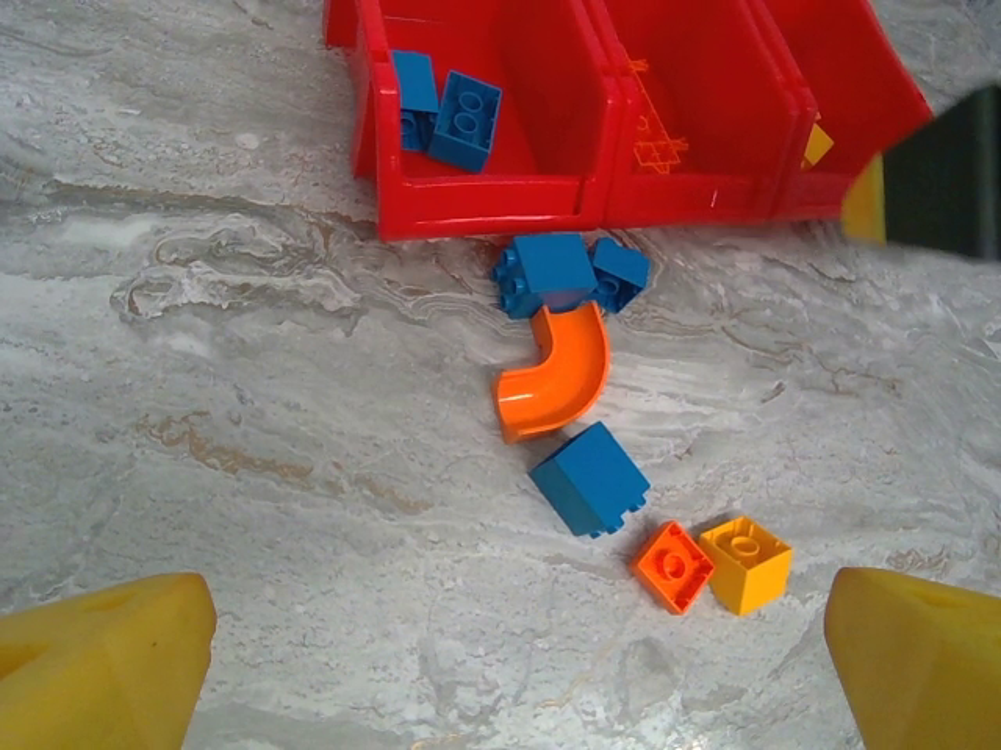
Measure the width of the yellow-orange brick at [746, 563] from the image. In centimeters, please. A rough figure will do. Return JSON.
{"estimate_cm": 4}

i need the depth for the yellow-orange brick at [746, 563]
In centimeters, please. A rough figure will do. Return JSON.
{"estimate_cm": 30}

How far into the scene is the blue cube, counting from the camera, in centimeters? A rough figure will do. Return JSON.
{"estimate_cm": 27}

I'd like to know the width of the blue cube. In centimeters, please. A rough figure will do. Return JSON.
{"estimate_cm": 4}

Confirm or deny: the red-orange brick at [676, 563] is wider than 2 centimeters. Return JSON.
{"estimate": true}

